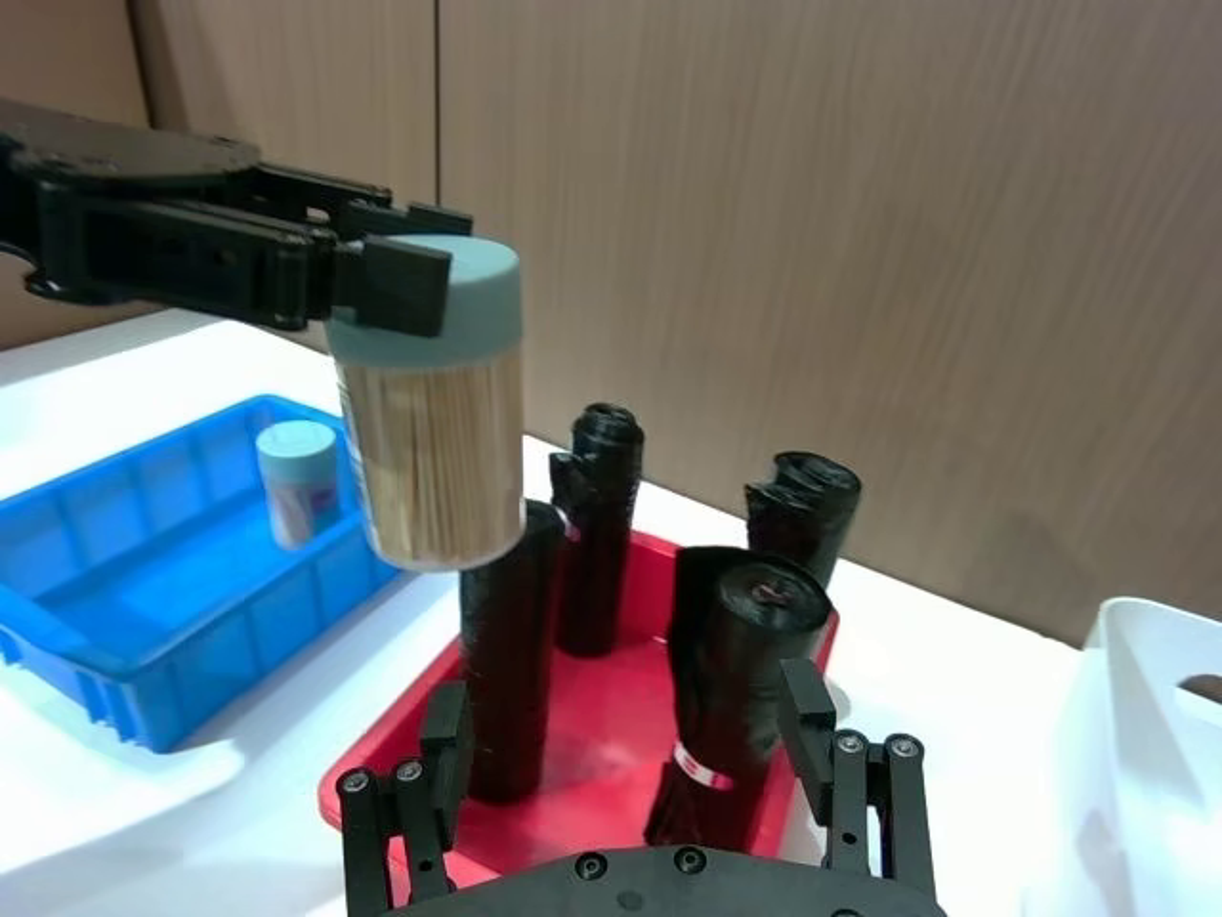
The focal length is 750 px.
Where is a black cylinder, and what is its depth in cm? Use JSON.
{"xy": [506, 597], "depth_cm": 31.4}
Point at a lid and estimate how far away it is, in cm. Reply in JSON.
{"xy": [294, 447], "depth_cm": 49.3}
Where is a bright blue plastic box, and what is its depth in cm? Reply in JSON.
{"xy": [149, 593], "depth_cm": 48.3}
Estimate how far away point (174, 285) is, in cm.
14.3
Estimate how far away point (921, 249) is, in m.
0.485
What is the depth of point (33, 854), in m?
0.339
